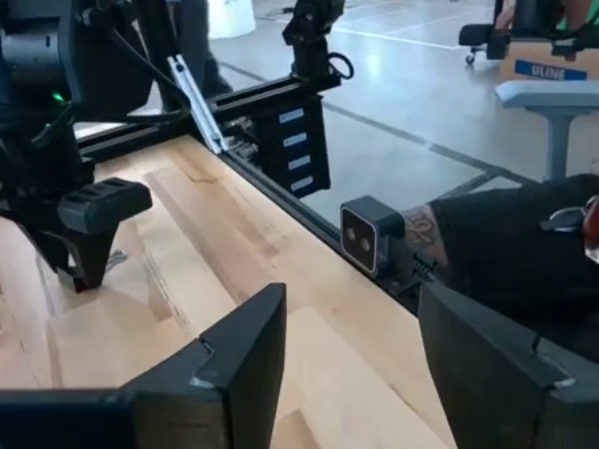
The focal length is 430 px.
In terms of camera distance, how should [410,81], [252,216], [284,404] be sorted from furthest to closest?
[410,81]
[252,216]
[284,404]

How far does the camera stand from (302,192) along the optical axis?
2.608 ft

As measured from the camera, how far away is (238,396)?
63 millimetres

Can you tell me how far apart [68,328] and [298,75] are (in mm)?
561

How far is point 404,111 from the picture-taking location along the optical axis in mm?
2990

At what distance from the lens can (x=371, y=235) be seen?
1.005 ft

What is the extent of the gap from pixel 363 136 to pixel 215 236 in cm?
244.0

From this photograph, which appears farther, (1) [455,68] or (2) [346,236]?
(1) [455,68]

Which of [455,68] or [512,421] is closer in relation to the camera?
[512,421]

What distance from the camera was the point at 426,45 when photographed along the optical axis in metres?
4.292

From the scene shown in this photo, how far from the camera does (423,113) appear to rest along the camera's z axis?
292.3 centimetres

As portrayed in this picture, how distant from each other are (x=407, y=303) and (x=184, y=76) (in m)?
0.468

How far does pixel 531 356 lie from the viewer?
66 mm

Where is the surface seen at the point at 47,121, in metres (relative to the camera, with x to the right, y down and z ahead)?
(-0.174, -0.071, 0.306)

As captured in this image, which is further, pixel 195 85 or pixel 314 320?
pixel 195 85

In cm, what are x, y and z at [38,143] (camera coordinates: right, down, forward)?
(-17.8, -5.5, 30.3)

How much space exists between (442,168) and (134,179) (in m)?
1.961

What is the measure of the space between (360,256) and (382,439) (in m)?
0.134

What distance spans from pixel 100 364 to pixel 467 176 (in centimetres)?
211.9

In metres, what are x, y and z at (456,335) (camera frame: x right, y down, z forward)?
(0.031, 0.022, 0.083)

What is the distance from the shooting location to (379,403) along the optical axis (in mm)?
247

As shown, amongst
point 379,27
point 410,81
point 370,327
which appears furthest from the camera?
point 379,27

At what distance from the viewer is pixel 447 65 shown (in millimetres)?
3757
